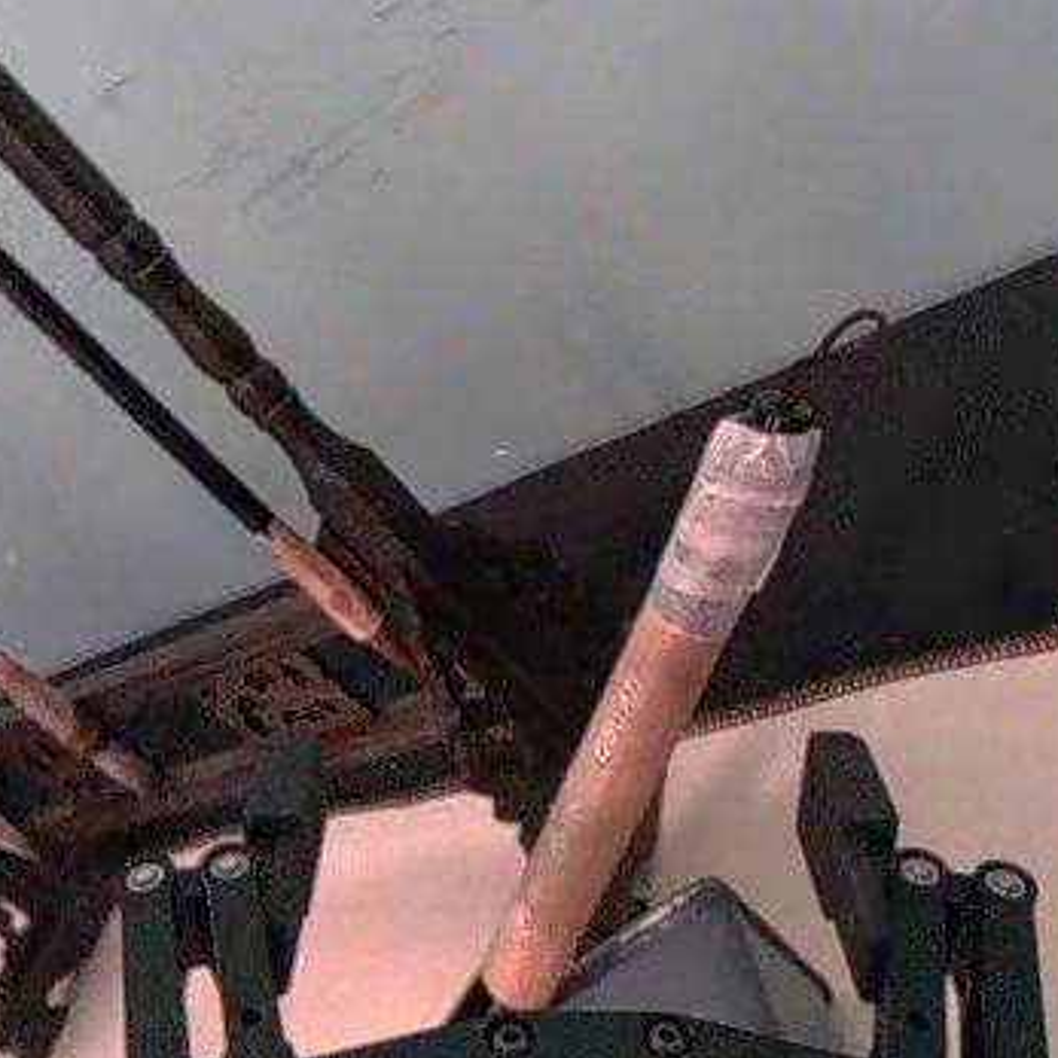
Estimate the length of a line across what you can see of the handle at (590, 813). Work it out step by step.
True size ~ 1.2 cm
Edges: (556, 798), (628, 831)
Apparent size = sqrt((628 - 556)**2 + (831 - 798)**2) = 79 px
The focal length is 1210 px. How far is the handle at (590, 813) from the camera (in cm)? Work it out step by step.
Distance from the camera = focal length * true size / apparent size = 1210 * 1.2 / 79 = 18.4 cm
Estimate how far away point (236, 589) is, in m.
0.614
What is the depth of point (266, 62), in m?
0.415
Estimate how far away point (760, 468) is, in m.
0.165
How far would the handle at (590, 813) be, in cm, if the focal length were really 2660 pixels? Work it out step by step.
Distance from the camera = focal length * true size / apparent size = 2660 * 1.2 / 79 = 40.4 cm
